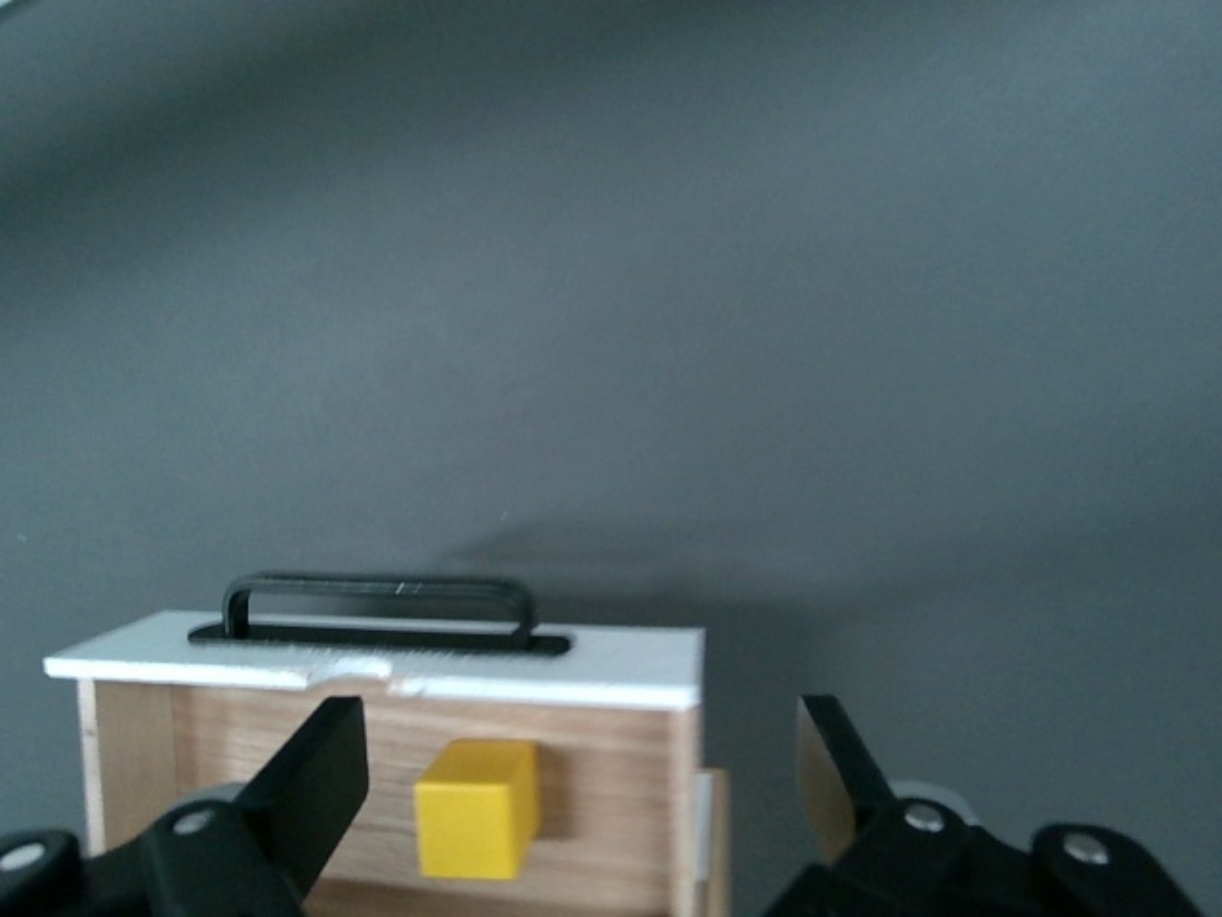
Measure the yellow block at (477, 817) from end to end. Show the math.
Physical span ≈ 6.6 cm
Edges: (477, 740), (477, 877)
Span in the image = 877 − 740 = 137 px
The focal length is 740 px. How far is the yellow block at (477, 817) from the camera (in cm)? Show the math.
Distance = focal length × physical span / span in the image = 740 × 6.6 / 137 = 35.6 cm
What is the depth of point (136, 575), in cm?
54.6
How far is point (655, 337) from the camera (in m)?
0.48
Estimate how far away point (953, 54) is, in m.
0.44
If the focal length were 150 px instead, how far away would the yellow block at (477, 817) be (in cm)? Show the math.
Distance = focal length × physical span / span in the image = 150 × 6.6 / 137 = 7.2 cm
